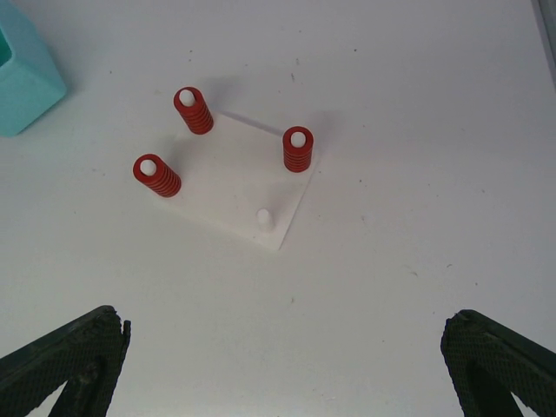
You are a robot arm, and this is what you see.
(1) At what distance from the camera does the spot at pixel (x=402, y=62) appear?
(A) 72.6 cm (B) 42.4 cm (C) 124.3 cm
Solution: B
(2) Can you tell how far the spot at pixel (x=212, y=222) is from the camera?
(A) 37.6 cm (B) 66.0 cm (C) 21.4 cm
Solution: A
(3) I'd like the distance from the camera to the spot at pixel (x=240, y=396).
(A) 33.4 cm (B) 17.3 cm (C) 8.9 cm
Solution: A
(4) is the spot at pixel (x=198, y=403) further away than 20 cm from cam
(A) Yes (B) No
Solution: A
